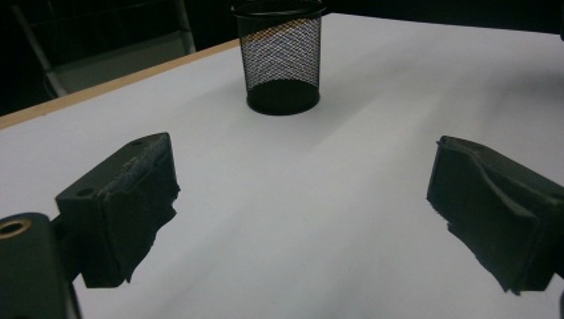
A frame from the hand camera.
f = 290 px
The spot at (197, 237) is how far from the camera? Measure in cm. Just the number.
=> 18.6
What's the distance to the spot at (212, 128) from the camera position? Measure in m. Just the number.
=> 0.294
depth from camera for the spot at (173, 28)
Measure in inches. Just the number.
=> 69.6
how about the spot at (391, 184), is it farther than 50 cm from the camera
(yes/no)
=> No
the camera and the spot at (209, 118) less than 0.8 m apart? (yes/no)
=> Yes
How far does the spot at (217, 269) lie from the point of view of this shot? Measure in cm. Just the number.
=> 16.6
